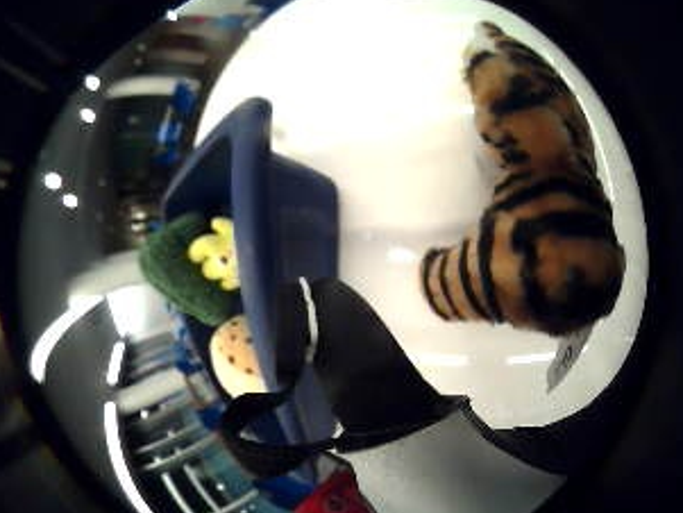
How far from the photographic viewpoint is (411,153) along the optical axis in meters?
0.13

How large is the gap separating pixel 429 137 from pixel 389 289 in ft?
0.46

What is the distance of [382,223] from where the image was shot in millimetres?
157

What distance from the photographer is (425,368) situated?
0.16 m

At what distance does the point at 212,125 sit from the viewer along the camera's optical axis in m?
0.26

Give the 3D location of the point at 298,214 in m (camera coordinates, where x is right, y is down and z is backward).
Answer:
(-0.030, -0.030, -0.119)

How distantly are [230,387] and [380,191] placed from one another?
0.26 meters

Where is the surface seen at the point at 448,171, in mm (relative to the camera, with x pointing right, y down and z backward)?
(89, -67, -124)

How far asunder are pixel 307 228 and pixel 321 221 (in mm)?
19

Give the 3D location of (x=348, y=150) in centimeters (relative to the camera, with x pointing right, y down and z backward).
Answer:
(1.0, -10.4, -15.8)

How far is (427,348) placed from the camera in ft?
0.51

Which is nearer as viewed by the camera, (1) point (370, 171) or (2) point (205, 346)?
(1) point (370, 171)

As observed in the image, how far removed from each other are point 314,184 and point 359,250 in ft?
0.24

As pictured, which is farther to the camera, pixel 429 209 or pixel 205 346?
pixel 205 346

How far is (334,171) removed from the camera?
0.17 meters

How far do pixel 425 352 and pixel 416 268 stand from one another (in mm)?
86

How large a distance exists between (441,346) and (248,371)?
7.48 inches

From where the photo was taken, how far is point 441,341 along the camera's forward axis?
14.7 centimetres

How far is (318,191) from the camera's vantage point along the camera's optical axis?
139 mm

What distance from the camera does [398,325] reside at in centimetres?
16.5
